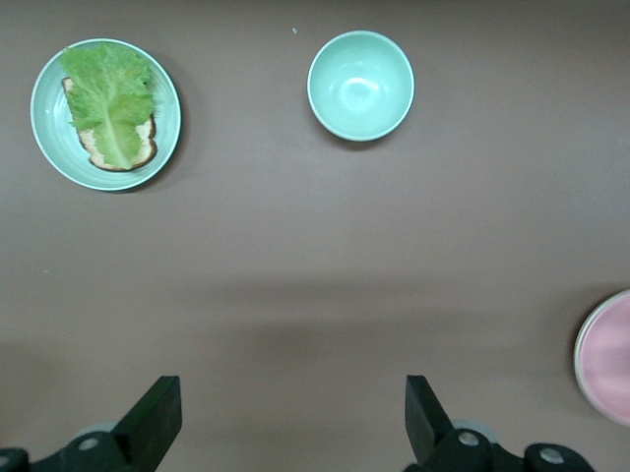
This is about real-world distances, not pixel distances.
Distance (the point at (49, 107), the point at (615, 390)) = 90 cm.
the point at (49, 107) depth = 52 cm.
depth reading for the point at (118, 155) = 50 cm.
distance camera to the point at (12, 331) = 56 cm.
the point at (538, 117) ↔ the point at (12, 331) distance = 82 cm.
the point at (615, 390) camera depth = 56 cm.
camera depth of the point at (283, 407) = 57 cm.
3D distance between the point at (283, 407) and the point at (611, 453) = 50 cm.
